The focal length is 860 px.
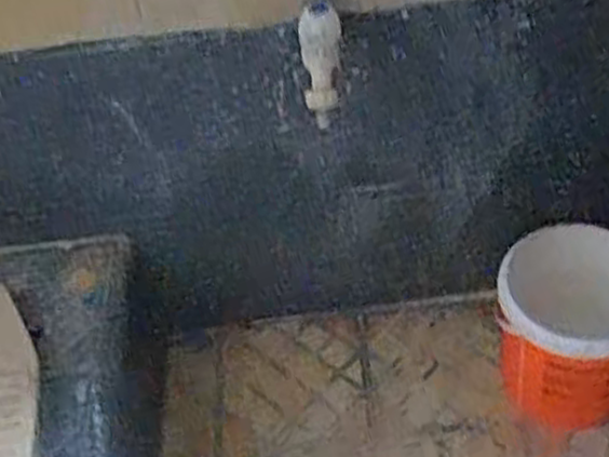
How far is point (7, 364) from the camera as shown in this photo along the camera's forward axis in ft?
3.285

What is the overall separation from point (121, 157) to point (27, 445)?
0.369 m

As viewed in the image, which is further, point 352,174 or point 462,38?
point 352,174

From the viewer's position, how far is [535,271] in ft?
3.671

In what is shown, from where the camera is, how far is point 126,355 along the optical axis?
3.861 feet

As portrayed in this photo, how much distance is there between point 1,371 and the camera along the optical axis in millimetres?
988

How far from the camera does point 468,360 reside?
1.232 metres

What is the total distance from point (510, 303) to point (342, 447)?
32.5cm

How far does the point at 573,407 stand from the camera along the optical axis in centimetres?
112.8

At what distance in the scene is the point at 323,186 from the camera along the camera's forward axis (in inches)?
46.25

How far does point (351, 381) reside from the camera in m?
1.257

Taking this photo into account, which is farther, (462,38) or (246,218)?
(246,218)

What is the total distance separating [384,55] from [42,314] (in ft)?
1.760

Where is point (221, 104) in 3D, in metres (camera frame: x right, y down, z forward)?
(-0.102, -0.154, 1.059)

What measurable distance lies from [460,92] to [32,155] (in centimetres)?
54.1

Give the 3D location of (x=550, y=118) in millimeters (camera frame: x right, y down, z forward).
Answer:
(319, -143, 1093)

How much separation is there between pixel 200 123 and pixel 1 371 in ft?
1.210

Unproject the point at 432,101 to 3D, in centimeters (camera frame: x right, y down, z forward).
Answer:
(16.4, -16.3, 108.6)

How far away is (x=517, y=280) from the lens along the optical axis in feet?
3.676

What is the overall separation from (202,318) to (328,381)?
204 mm

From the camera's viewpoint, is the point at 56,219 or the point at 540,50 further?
the point at 56,219
